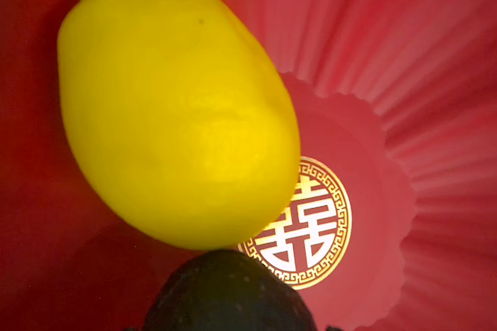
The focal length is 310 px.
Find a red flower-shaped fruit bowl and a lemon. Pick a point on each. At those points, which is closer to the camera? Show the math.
Red flower-shaped fruit bowl: at (399, 3), depth ~ 12.8 cm
Lemon: at (179, 118), depth ~ 7.2 cm
Compare the depths: 7.2 < 12.8
Closer to the camera: lemon
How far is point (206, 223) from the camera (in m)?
0.08
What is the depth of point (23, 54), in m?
0.09
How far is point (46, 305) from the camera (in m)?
0.10
